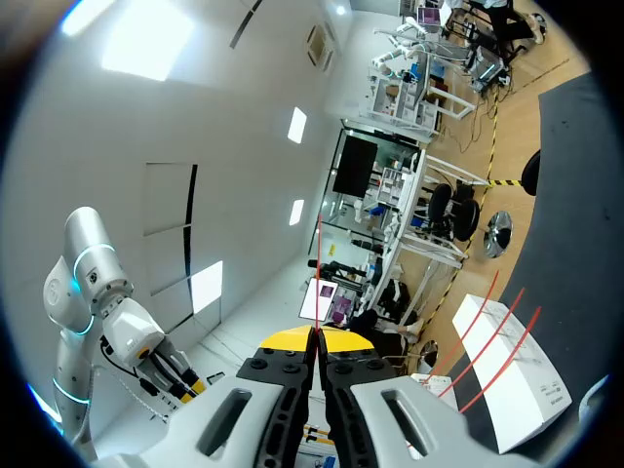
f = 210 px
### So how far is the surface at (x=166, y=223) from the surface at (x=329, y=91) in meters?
4.5 m

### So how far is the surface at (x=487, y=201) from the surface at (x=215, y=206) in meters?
2.8 m

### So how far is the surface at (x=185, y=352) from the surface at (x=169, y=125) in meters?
2.8 m

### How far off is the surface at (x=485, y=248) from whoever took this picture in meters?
Its depth is about 1.3 m.

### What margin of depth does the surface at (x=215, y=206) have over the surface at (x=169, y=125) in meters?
The surface at (x=215, y=206) is 1.0 m farther back.

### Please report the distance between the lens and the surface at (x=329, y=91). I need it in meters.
Roughly 3.9 m from the viewpoint.

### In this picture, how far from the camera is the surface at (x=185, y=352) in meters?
Roughly 2.1 m from the viewpoint.

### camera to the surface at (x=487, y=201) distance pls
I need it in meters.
Estimated at 1.4 m.

